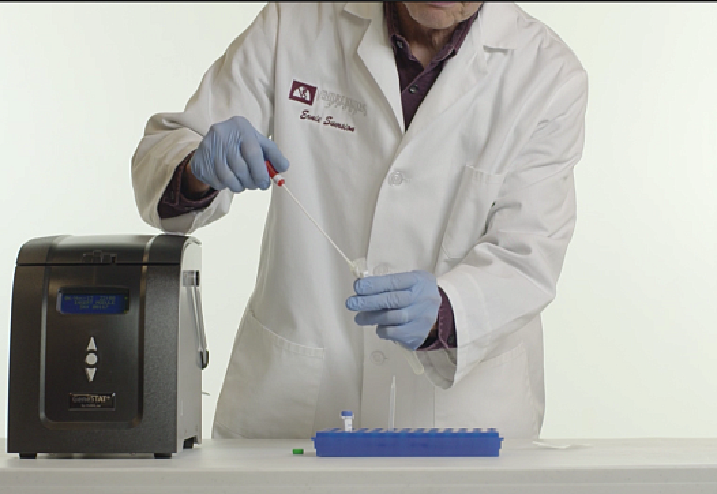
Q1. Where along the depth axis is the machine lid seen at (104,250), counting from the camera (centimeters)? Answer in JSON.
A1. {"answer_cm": 145}

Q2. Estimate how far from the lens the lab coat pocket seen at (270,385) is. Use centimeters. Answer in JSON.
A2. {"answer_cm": 175}

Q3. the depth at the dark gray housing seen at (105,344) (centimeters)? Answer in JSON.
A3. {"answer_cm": 142}

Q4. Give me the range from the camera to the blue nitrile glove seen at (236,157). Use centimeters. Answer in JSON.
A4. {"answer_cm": 154}

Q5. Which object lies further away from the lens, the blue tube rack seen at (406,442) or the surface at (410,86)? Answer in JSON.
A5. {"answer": "surface at (410,86)"}

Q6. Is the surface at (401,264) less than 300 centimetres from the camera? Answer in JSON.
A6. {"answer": true}

